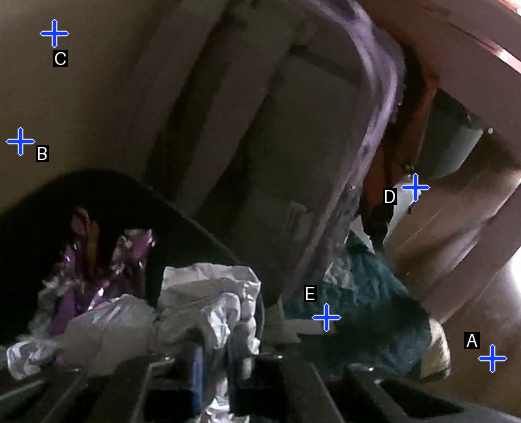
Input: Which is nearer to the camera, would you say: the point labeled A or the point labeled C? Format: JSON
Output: {"value": "point labeled C"}
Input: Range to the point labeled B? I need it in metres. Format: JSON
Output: {"value_m": 0.484}
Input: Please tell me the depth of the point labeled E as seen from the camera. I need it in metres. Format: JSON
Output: {"value_m": 0.591}
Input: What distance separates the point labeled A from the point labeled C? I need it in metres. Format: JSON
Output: {"value_m": 1.233}
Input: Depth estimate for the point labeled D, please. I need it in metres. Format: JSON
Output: {"value_m": 0.972}
